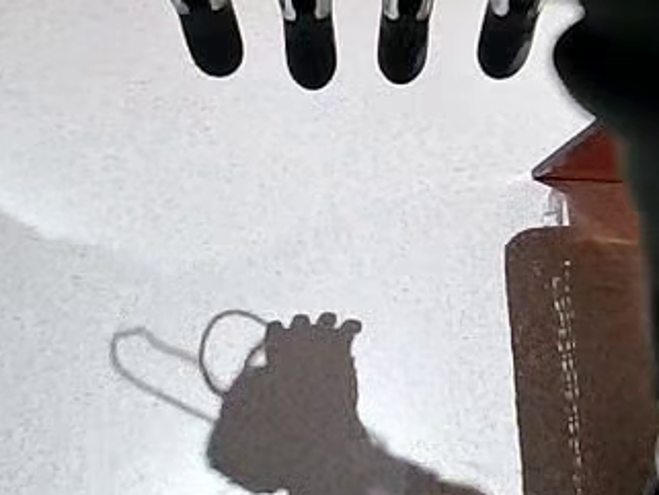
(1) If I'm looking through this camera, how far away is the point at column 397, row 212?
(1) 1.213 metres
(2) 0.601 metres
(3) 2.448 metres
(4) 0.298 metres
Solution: (2)
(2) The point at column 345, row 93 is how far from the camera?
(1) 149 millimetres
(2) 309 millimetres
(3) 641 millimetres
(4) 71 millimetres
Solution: (3)
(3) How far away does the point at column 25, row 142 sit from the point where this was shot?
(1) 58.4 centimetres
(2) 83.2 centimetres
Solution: (1)
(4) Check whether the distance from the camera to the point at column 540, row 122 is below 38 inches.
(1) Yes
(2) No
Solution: (1)
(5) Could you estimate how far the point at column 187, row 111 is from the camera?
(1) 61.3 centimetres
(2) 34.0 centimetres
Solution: (1)
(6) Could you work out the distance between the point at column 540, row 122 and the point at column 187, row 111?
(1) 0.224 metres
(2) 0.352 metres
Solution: (2)
